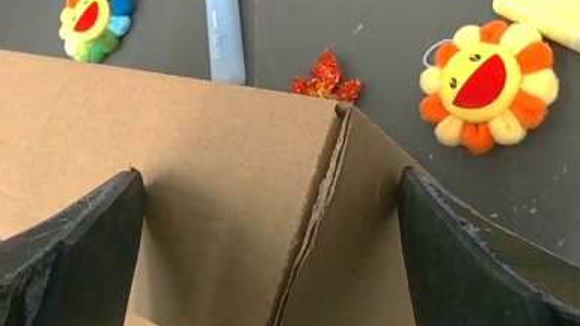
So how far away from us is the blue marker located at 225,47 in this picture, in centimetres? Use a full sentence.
Relative to the camera, the blue marker located at 225,47 sits at a depth of 38.1 centimetres.
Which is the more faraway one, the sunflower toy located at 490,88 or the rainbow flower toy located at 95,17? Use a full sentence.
Between the sunflower toy located at 490,88 and the rainbow flower toy located at 95,17, the object deeper in the scene is the rainbow flower toy.
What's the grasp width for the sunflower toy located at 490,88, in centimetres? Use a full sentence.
A grasp on the sunflower toy located at 490,88 requires a jaw opening of about 6.3 centimetres.
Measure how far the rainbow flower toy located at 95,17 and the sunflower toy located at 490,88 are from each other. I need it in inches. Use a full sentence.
A straight line from the rainbow flower toy located at 95,17 to the sunflower toy located at 490,88 would be 12.4 inches long.
